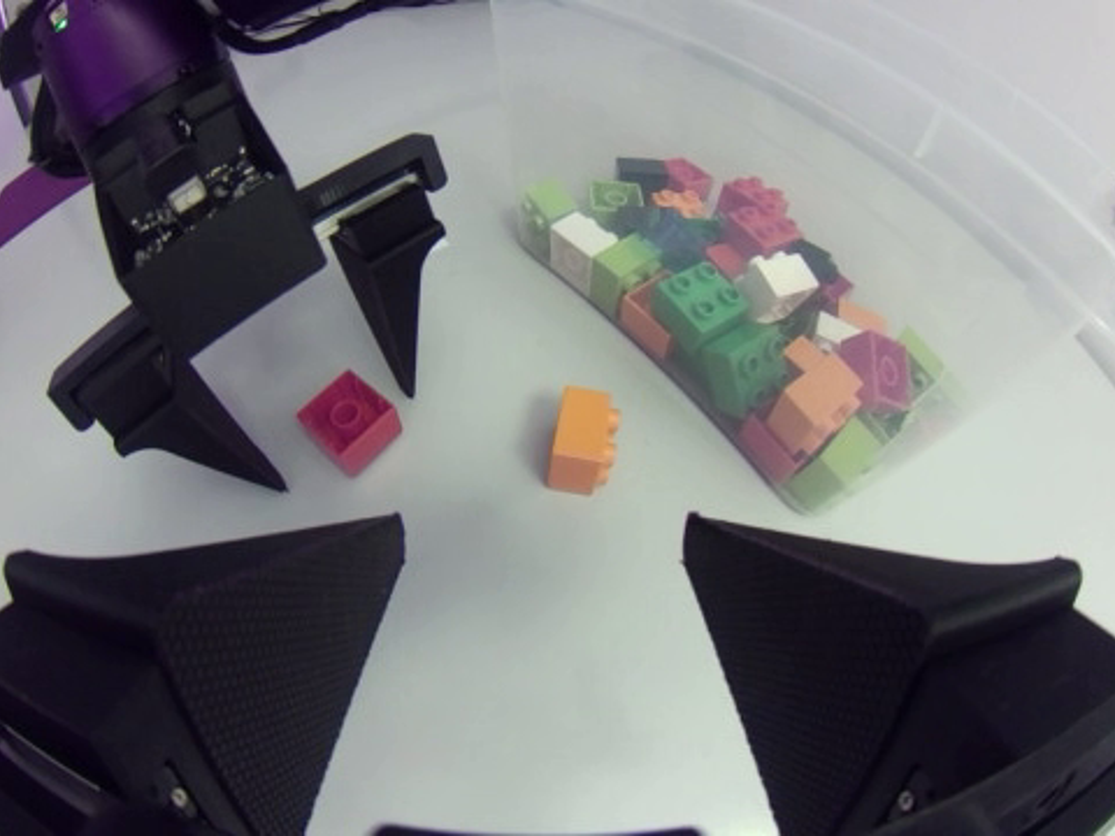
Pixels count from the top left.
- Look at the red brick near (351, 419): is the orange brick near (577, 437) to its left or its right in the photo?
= right
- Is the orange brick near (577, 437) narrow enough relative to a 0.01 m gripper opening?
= No.
